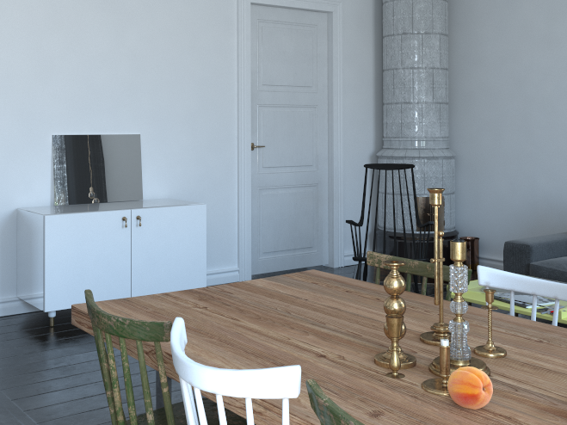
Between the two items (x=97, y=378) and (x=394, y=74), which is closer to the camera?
(x=97, y=378)

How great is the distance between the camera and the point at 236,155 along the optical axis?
633 centimetres

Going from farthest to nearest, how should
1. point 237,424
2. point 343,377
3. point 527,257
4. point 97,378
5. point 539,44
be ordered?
point 539,44 → point 527,257 → point 97,378 → point 237,424 → point 343,377

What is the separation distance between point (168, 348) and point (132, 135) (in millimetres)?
3942

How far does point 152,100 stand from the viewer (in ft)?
19.1

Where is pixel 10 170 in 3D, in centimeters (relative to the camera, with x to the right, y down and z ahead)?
(-189, -29, 520)

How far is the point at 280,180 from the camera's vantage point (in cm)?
670

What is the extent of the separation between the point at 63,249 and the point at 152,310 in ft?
8.82

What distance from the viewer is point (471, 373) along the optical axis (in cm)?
160

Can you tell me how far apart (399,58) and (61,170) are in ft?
10.5

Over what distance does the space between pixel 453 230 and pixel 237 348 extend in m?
5.32

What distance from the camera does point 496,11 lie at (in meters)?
6.67

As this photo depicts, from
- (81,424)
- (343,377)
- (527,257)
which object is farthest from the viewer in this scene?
(527,257)

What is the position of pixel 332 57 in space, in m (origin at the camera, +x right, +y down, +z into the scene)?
(0.45, -1.42, 6.86)

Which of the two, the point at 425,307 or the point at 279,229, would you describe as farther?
the point at 279,229

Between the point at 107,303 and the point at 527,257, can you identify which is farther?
the point at 527,257

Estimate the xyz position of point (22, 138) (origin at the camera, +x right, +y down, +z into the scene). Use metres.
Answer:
(-1.82, -0.51, 5.23)

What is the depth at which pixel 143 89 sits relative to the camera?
5.75 meters

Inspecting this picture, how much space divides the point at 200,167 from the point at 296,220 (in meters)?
1.15

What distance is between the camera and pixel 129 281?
17.2 feet

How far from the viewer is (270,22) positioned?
6498mm

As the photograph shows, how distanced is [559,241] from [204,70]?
2985 mm

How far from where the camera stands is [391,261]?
1.91 metres
